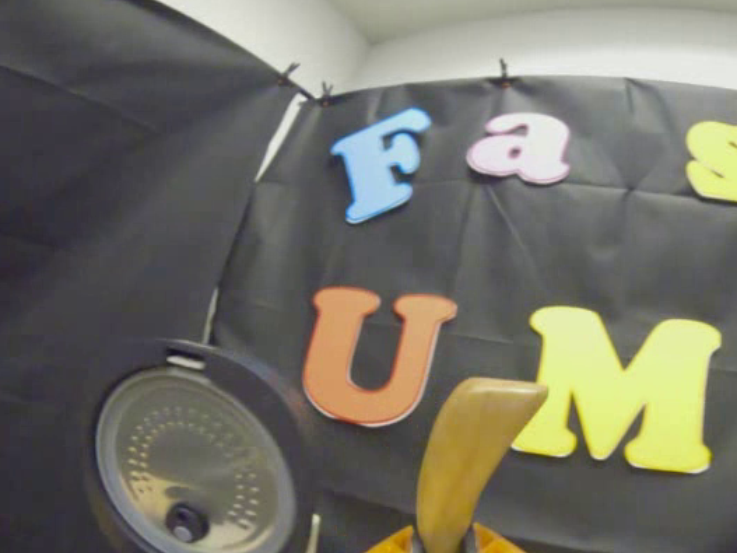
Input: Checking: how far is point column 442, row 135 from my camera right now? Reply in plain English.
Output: The depth of point column 442, row 135 is 43.5 in.
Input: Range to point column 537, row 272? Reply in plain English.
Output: Point column 537, row 272 lies at roughly 33.1 in from the camera.
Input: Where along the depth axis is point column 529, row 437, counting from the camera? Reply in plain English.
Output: Seen from the camera, point column 529, row 437 lies at a depth of 27.3 in.
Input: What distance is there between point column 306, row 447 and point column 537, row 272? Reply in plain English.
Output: The straight-line distance between point column 306, row 447 and point column 537, row 272 is 26.3 in.
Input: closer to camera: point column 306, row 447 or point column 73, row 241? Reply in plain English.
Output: Of point column 73, row 241 and point column 306, row 447, the one nearer the lens is point column 306, row 447.
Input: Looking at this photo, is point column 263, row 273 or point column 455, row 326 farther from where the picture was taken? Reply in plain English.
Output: When point column 263, row 273 and point column 455, row 326 are compared by camera distance, the farther is point column 263, row 273.
